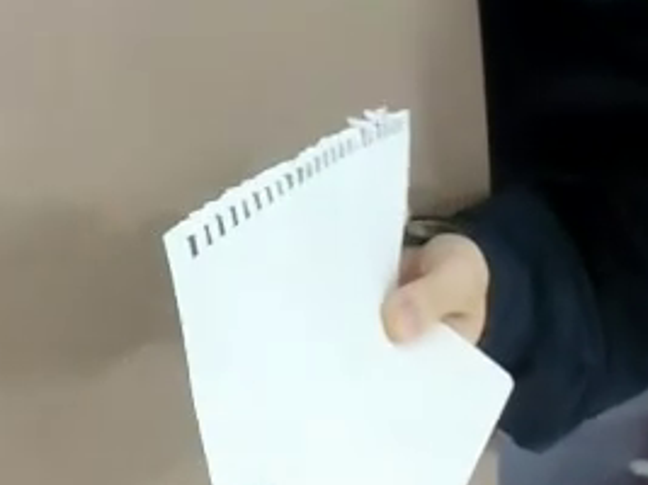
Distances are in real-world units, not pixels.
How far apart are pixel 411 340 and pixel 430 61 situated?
0.946 feet

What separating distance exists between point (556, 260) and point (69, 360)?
0.928ft

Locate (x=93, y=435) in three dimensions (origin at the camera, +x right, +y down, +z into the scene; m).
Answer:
(-0.116, 0.096, 0.426)

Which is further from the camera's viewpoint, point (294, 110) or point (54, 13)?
point (294, 110)

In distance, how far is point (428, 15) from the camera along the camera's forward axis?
57.8 cm

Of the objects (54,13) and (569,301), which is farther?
(569,301)

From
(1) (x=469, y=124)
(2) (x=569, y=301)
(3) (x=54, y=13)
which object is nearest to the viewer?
(3) (x=54, y=13)

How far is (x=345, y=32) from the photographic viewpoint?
53.7cm

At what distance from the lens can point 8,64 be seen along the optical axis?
1.376 feet

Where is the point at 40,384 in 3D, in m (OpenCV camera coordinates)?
(-0.139, 0.068, 0.413)

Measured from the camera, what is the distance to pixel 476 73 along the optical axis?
0.598 metres

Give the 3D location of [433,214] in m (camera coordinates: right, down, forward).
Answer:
(0.069, -0.018, 0.561)

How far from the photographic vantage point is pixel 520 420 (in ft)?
1.698

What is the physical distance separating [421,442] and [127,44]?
271 mm

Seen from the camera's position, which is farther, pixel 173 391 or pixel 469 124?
pixel 469 124

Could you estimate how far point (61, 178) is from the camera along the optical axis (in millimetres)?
431

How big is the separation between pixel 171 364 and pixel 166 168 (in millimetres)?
104

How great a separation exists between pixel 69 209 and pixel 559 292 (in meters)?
0.275

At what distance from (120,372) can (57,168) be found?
108 millimetres

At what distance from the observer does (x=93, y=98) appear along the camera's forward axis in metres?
0.444

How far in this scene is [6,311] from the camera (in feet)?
1.340

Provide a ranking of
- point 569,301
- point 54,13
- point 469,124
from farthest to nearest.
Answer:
1. point 469,124
2. point 569,301
3. point 54,13

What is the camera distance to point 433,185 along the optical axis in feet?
1.852
